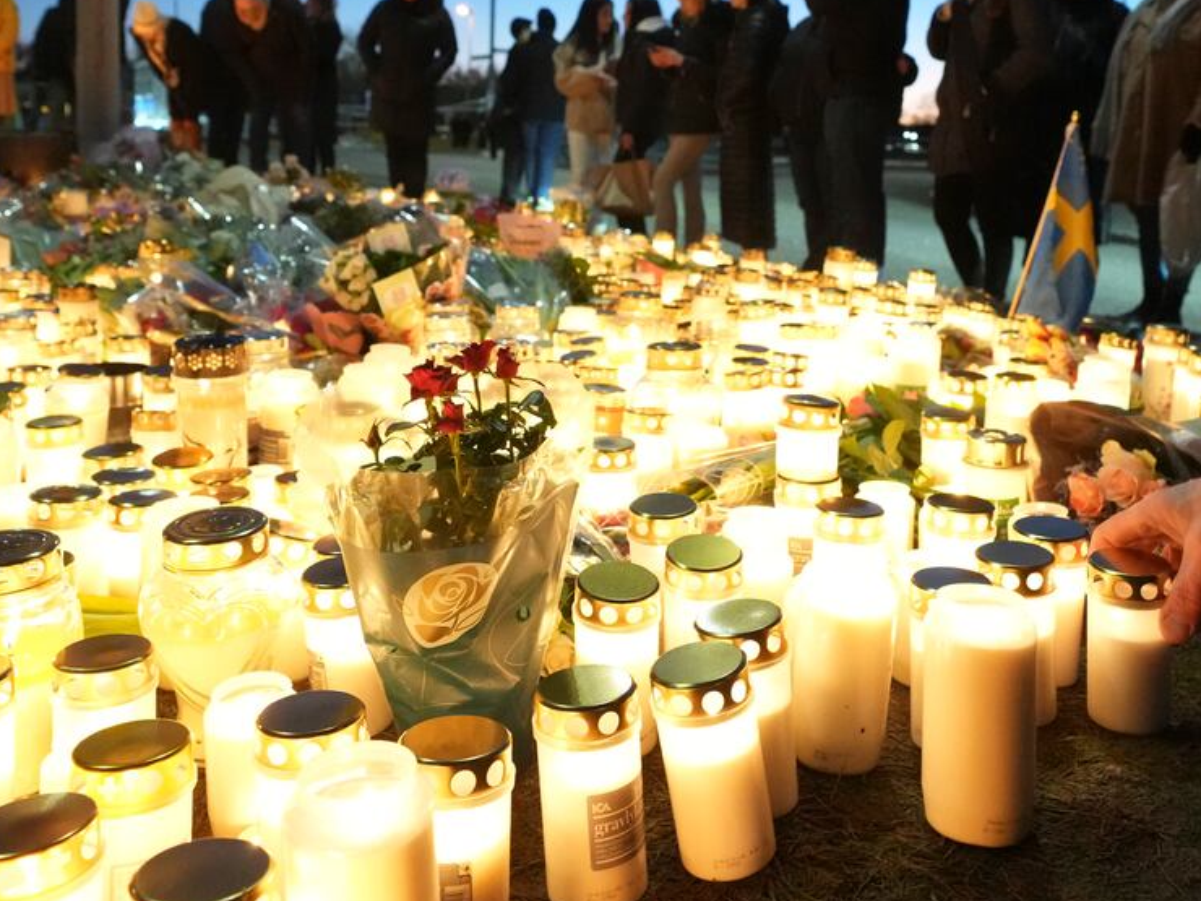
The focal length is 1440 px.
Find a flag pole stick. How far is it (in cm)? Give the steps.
Pixel: (1042, 208)
Opposite edges: (1011, 314), (1076, 111)
Size in the image = sqrt((1076 - 1011)^2 + (314 - 111)^2) = 213 px
Real size: about 44.0 cm
Depth = focal length * real size / size in the image = 1440 * 44.0 / 213 = 297.5 cm
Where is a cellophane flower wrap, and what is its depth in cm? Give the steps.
Pixel: (461, 539)
Opposite edges: (445, 711), (482, 343)
Size in the image = sqrt((482 - 445)^2 + (711 - 343)^2) = 370 px
Real size: about 26.3 cm
Depth = focal length * real size / size in the image = 1440 * 26.3 / 370 = 102.4 cm
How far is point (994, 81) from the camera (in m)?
3.21
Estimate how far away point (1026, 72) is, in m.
3.13
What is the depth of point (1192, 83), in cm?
327.4
